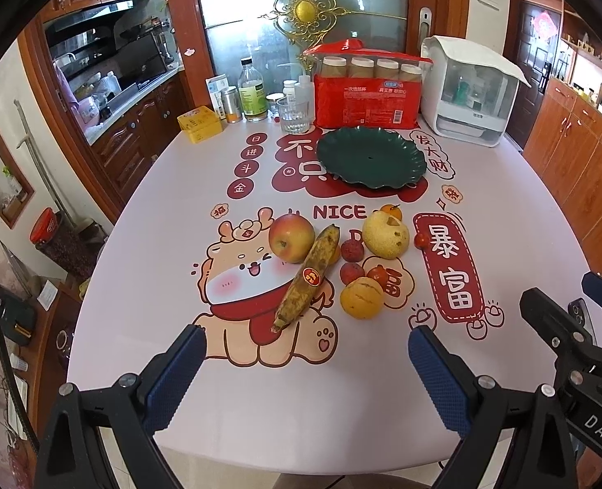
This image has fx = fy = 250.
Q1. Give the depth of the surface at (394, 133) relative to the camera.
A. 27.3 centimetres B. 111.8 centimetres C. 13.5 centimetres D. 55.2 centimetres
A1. D

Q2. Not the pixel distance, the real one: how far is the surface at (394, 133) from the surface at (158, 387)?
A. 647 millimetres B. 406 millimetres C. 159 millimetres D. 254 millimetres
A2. A

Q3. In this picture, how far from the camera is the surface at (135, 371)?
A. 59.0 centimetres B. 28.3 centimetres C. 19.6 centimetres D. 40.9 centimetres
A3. B

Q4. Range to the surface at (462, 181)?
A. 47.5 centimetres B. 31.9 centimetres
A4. A

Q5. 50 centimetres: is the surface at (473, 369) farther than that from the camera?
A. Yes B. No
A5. B

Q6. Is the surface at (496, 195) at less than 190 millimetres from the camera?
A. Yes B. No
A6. B

